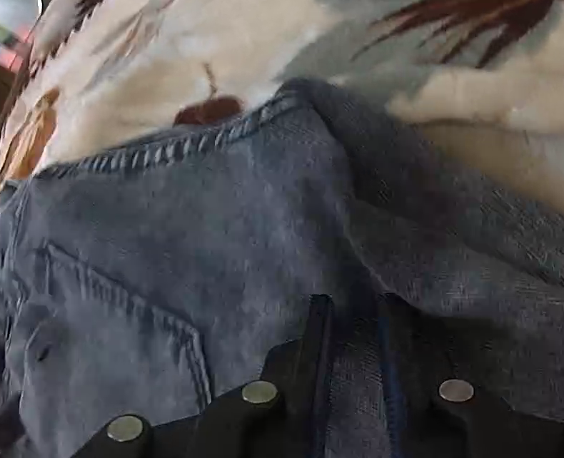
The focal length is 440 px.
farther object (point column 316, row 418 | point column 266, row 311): point column 266, row 311
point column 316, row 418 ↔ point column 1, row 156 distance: 51.5 centimetres
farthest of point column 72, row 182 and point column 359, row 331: point column 72, row 182
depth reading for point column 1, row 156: 44.4 centimetres
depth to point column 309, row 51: 18.2 centimetres
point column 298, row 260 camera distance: 12.9 centimetres
